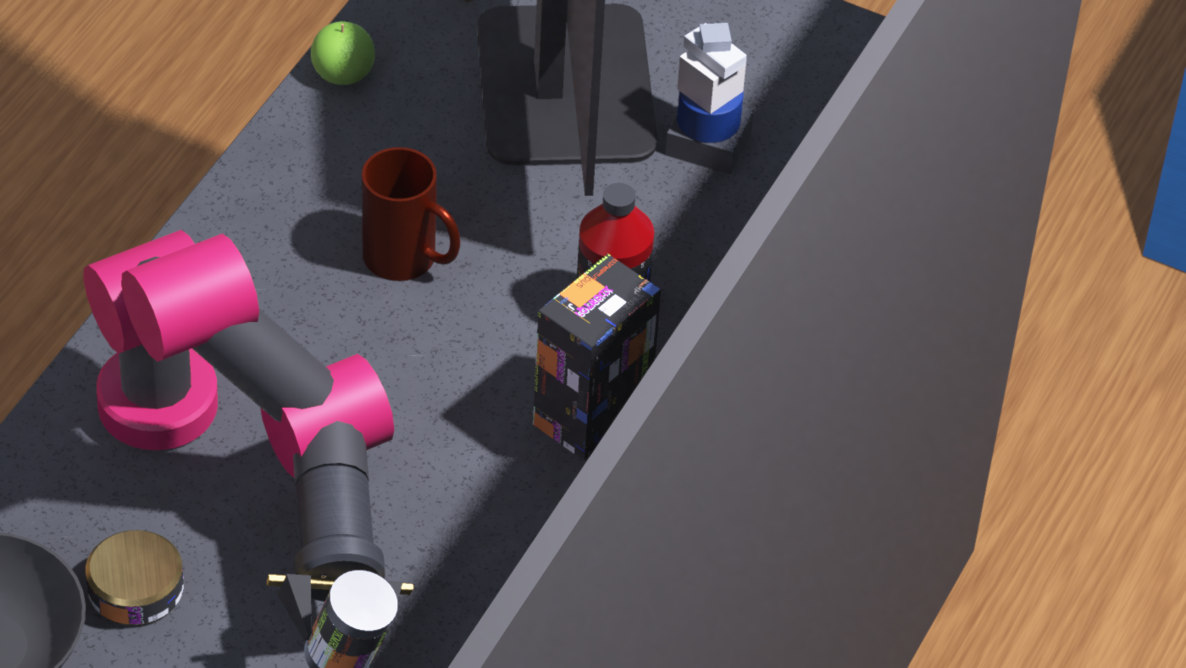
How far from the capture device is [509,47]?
12.164ft

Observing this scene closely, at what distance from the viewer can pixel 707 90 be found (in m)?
3.549

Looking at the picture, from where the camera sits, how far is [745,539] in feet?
10.423

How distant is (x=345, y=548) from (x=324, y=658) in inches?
3.82

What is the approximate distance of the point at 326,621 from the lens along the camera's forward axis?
307.6cm

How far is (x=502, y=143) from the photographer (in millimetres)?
3618

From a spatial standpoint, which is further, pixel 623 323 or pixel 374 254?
pixel 374 254

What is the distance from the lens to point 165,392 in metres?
3.328

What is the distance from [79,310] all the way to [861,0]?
45.76 inches

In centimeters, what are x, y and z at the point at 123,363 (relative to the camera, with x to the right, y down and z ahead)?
(-42.6, 2.6, 331.6)

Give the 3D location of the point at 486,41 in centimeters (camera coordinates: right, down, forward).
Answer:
(-10.8, -29.7, 371.3)

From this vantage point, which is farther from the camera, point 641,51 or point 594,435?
point 641,51

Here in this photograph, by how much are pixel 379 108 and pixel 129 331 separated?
0.523 metres

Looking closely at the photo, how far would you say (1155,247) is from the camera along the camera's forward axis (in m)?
4.620

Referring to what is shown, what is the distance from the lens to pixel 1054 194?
4.710m

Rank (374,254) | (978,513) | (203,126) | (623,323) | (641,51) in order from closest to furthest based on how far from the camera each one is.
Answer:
1. (623,323)
2. (374,254)
3. (641,51)
4. (978,513)
5. (203,126)

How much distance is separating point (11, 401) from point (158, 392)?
1.126 meters
